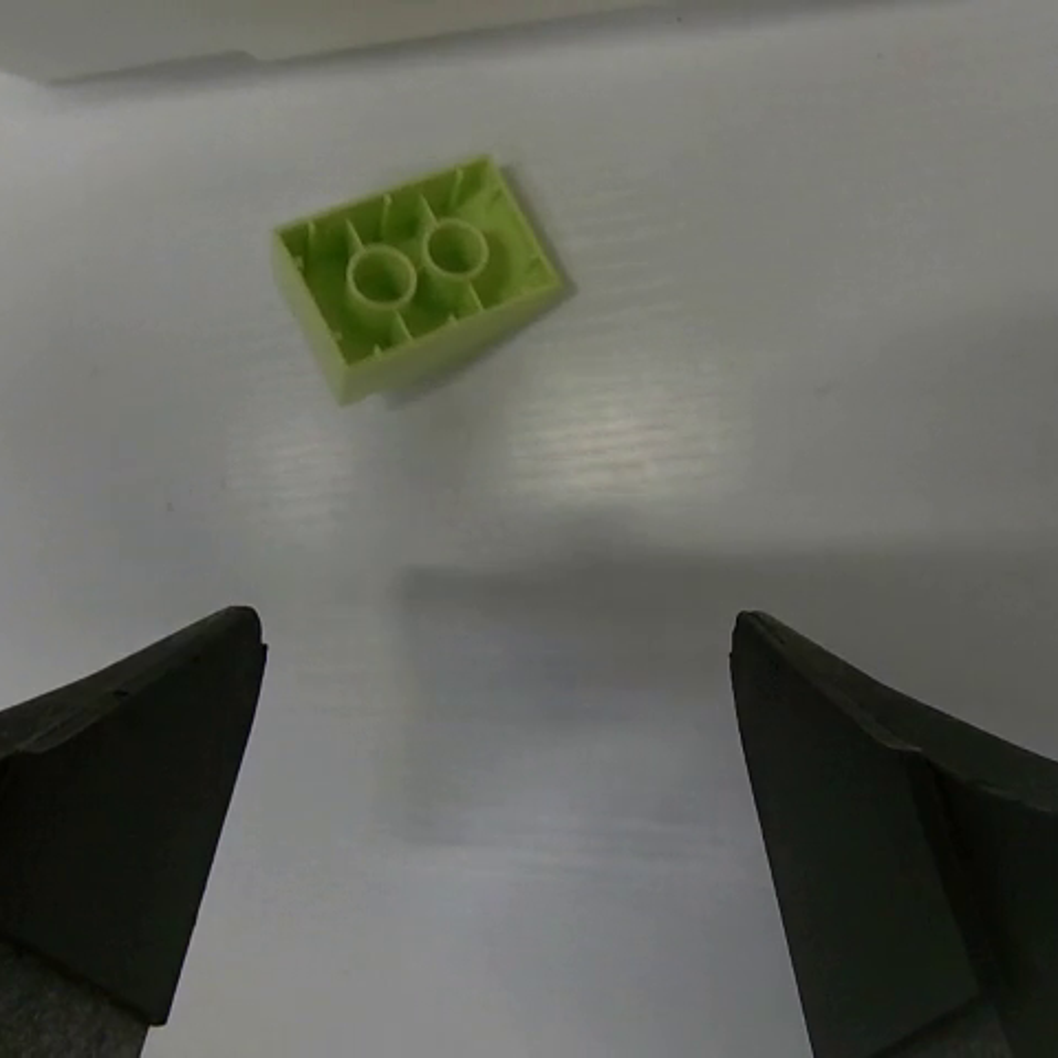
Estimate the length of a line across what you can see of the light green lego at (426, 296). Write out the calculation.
True size ≈ 3.6 cm
Edge pixels: (382, 191), (455, 362)
Size in pixels = √((455 - 382)² + (362 - 191)²) = 186 px
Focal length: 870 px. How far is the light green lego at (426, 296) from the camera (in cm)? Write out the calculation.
Distance from the camera = focal length × true size / size in pixels = 870 × 3.6 / 186 = 16.8 cm
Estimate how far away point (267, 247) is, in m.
0.20
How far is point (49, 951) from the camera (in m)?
0.09
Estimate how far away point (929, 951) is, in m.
0.08
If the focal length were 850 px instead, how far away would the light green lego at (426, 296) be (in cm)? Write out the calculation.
Distance from the camera = focal length × true size / size in pixels = 850 × 3.6 / 186 = 16.5 cm
